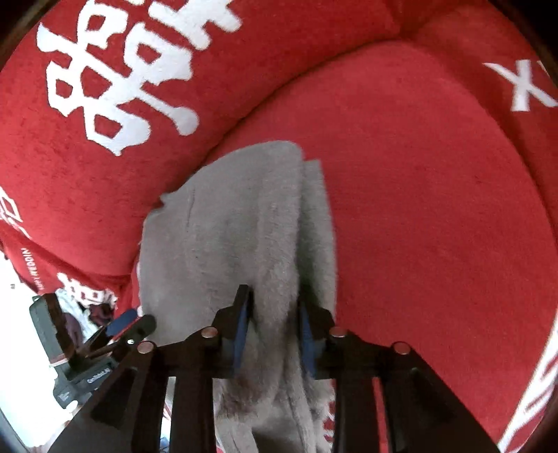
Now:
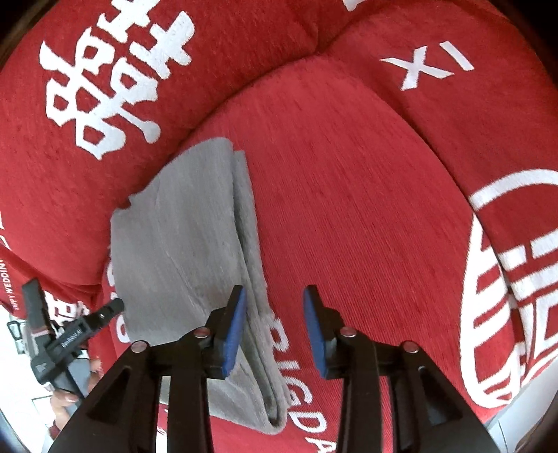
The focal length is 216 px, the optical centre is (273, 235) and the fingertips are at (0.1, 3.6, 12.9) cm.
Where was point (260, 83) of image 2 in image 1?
[335, 65]
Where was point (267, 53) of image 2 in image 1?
[345, 28]
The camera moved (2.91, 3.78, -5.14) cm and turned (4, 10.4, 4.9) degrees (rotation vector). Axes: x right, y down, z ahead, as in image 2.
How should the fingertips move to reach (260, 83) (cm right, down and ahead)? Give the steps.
In image 1: (335, 65)
Lens distortion: too large to triangulate
Depth by eye: about 19.9 cm
Right of the camera: about -1.5 cm
Down from the camera: about -17.2 cm
From the fingertips = (right, down, depth) - fingertips = (-1.5, -17.2, 19.9) - (0.1, 3.6, 12.9) = (-1.6, -20.8, 7.0) cm
Between the fingers? no
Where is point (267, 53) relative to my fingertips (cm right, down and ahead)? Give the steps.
In image 1: (345, 28)
Lens distortion: too large to triangulate
Depth by eye: about 16.7 cm
Right of the camera: about -0.7 cm
Down from the camera: about -19.2 cm
From the fingertips = (right, down, depth) - fingertips = (-0.7, -19.2, 16.7) - (0.1, 3.6, 12.9) = (-0.8, -22.8, 3.8) cm
Between the fingers? no
